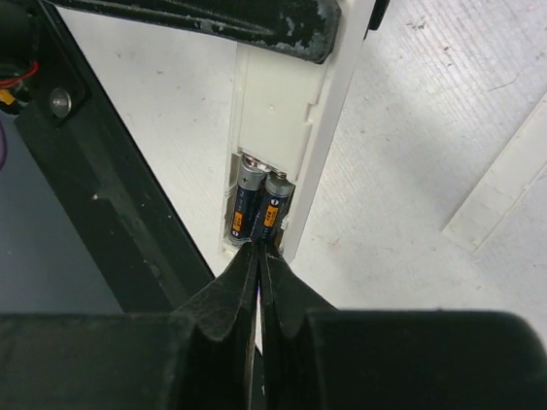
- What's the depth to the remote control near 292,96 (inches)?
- 4.0 inches
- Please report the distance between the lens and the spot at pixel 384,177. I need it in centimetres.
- 30.0 centimetres
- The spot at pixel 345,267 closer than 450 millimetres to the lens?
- yes
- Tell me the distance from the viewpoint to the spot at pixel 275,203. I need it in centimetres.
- 12.7 centimetres
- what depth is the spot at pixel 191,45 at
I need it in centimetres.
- 33.9 centimetres
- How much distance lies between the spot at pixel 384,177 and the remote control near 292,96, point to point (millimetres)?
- 215 millimetres
